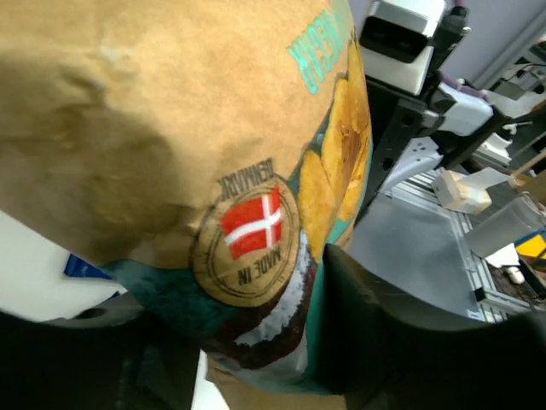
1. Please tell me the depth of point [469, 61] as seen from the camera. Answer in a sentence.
The range from the camera to point [469, 61] is 0.765 m.
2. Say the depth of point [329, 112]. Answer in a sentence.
The range from the camera to point [329, 112] is 0.095 m.
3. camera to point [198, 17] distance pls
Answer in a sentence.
Seen from the camera, point [198, 17] lies at a depth of 0.058 m.
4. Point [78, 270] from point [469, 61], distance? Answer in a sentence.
From point [78, 270] to point [469, 61] it is 0.895 m.
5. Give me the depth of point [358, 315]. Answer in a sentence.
The distance from the camera to point [358, 315] is 0.070 m.
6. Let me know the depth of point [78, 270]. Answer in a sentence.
The camera sees point [78, 270] at a depth of 0.450 m.
